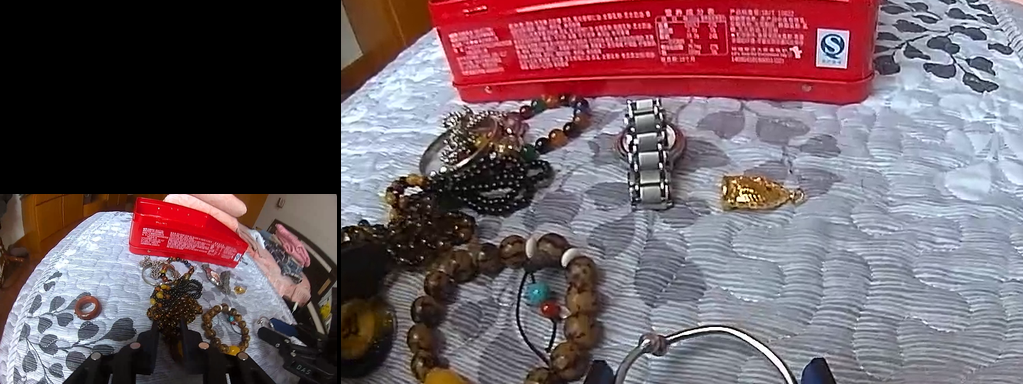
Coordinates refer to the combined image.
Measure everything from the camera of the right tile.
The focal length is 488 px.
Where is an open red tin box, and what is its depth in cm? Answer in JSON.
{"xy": [661, 32], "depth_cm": 21.7}
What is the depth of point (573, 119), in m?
0.230
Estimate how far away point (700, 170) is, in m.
0.202
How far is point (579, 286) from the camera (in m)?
0.154
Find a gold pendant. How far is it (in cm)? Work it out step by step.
Position in the image: (760, 190)
Edge pixels: (720, 192), (803, 192)
Size in pixels = 803 - 720 = 83 px
True size ≈ 3.3 cm
Distance = focal length * true size / size in pixels = 488 * 3.3 / 83 = 19.4 cm
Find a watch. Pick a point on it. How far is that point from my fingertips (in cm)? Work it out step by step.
Where the fingertips would meet: pixel (711, 380), depth ≈ 12.9 cm
Watch: pixel (650, 154), depth ≈ 18.8 cm
Forward = object depth - fingertip depth = 18.8 - 12.9 = 5.9 cm
Right of the fingertips ≈ -2.4 cm
Down from the fingertips ≈ -7.2 cm
Straight-line distance = sqrt(forward^2 + right^2 + down^2) = sqrt(5.9^2 + (-2.4)^2 + (-7.2)^2) = 9.6 cm
